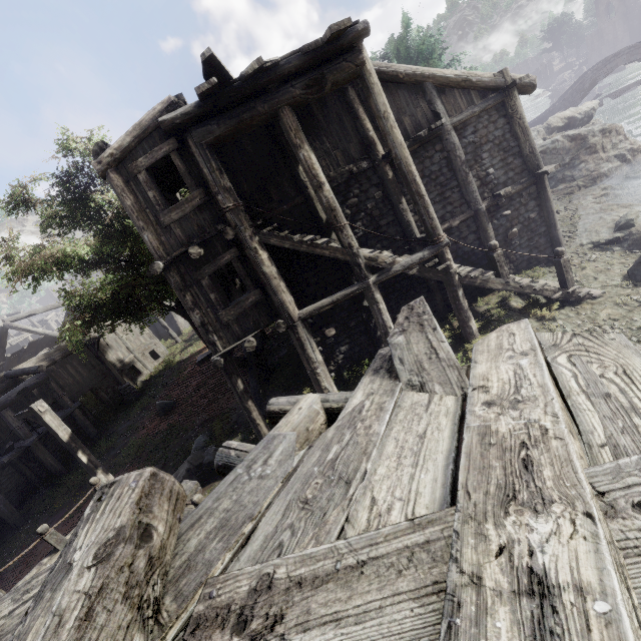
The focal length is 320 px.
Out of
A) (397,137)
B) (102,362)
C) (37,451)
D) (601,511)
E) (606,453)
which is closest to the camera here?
(601,511)

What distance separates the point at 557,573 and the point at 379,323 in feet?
27.5

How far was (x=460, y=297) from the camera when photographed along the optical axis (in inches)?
369

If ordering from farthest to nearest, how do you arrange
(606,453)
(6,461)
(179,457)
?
(6,461), (179,457), (606,453)

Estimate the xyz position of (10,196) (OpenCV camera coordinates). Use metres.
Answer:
(-12.08, -4.82, 12.49)

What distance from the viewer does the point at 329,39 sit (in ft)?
22.9

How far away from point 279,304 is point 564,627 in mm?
8114

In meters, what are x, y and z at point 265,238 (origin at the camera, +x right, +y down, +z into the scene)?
(-1.42, -2.13, 8.36)

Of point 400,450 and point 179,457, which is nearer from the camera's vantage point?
point 400,450

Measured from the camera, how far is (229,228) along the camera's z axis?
8008 millimetres

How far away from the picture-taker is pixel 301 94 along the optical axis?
7621 millimetres

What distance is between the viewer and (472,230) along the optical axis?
11266 mm

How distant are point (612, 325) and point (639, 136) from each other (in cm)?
2852

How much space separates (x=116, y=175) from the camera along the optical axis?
7.62 meters

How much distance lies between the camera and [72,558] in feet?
4.16

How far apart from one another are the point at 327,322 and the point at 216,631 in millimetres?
10191

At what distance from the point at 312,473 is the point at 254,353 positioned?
39.9 feet

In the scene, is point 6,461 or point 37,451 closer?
point 6,461

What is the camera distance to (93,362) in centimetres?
2166

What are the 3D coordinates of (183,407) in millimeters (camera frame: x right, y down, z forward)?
(-7065, 4477, 16562)

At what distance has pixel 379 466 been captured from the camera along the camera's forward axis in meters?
1.85

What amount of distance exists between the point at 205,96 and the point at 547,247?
40.1 feet

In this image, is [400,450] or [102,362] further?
[102,362]
